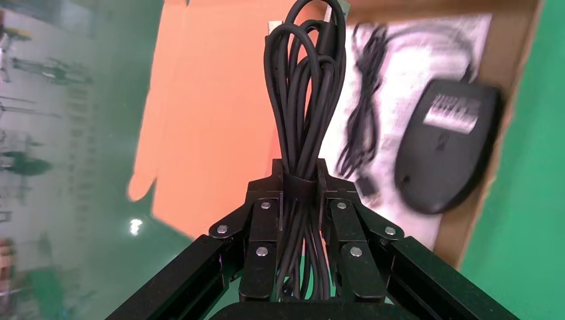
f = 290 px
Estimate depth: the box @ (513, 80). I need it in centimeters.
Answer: 19.7
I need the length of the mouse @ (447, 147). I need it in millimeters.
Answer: 102
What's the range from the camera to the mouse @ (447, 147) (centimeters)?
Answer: 21.4
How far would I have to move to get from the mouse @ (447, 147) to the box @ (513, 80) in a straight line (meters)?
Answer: 0.061
